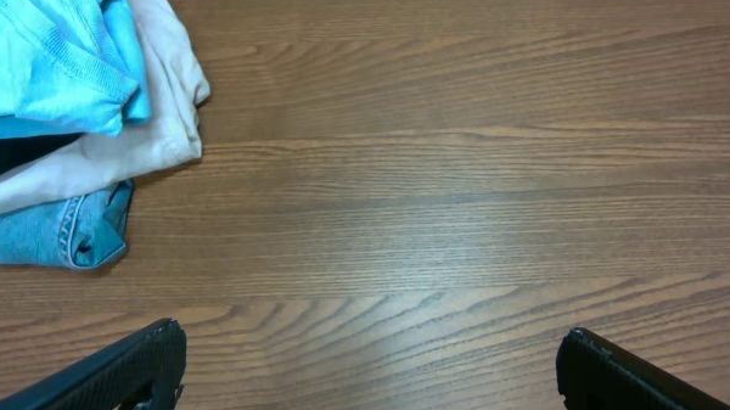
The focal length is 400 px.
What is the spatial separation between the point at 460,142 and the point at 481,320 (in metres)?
0.173

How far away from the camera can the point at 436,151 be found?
1.298 ft

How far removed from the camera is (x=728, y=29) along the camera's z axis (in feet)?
1.465

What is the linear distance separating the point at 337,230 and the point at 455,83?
0.206 metres

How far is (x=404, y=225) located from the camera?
36.9 centimetres

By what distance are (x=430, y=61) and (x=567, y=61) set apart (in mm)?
155

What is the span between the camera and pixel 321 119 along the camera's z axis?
0.409m

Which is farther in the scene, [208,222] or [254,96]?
[254,96]

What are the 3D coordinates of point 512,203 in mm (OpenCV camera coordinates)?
(142, -1, 376)

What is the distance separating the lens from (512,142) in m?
0.398

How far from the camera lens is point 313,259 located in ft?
1.177

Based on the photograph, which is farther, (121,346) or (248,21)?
(248,21)

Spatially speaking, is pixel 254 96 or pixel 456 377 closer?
pixel 456 377

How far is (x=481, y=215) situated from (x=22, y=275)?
1.372 ft

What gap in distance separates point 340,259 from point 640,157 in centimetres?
32.0

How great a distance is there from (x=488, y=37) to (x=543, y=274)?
0.272 m

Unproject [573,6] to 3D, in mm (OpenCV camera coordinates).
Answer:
(250, -237, 461)

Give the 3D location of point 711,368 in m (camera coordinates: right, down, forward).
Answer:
(0.291, 0.137, 0.323)

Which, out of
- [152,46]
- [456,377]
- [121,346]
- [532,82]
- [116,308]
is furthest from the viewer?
[532,82]

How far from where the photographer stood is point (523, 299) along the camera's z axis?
1.131ft

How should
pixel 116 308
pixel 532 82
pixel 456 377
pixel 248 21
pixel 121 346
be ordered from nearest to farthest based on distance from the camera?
pixel 121 346
pixel 456 377
pixel 116 308
pixel 532 82
pixel 248 21

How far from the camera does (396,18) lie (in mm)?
456

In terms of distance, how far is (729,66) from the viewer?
42.9cm
